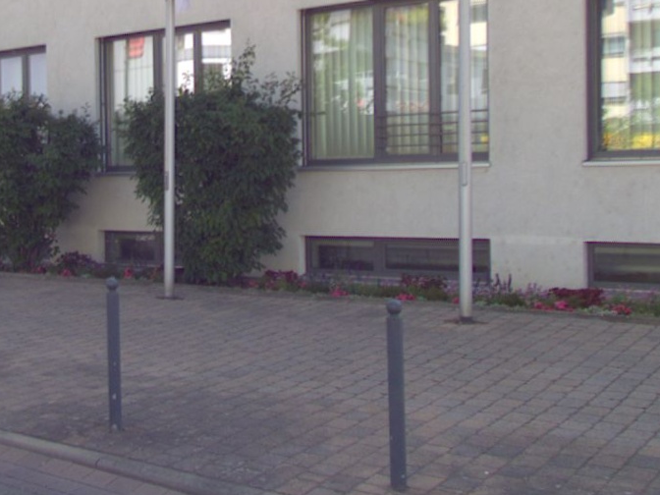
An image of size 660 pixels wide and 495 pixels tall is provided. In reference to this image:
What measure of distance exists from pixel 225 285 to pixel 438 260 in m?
2.80

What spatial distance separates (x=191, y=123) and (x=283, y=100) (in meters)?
1.92

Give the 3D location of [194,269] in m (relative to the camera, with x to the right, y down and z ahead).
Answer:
(-1.62, 0.26, 11.76)

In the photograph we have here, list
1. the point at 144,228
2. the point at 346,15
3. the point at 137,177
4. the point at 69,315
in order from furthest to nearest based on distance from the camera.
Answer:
the point at 144,228
the point at 346,15
the point at 137,177
the point at 69,315

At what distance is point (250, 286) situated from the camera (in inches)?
474

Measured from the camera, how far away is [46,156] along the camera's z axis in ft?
45.5

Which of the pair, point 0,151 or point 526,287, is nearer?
point 526,287

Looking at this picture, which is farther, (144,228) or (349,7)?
(144,228)

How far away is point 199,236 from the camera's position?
37.8ft

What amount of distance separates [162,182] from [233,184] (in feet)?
2.84

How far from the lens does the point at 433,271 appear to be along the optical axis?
39.6 ft

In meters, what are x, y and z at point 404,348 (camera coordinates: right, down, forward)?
(0.56, 0.79, 8.41)

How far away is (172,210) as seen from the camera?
10.9m

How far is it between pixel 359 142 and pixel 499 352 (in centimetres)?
511

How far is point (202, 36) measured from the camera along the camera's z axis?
13.5 metres

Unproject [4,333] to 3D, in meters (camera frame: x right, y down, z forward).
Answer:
(-3.07, 0.81, 8.96)

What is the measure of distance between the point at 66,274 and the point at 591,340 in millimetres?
6940

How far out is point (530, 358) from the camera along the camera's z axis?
799 cm

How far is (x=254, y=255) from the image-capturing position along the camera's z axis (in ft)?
39.3

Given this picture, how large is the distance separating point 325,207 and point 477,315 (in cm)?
340

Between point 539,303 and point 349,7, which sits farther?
point 349,7

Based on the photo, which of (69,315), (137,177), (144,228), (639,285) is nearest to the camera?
(69,315)

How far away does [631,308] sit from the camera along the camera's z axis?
32.9ft
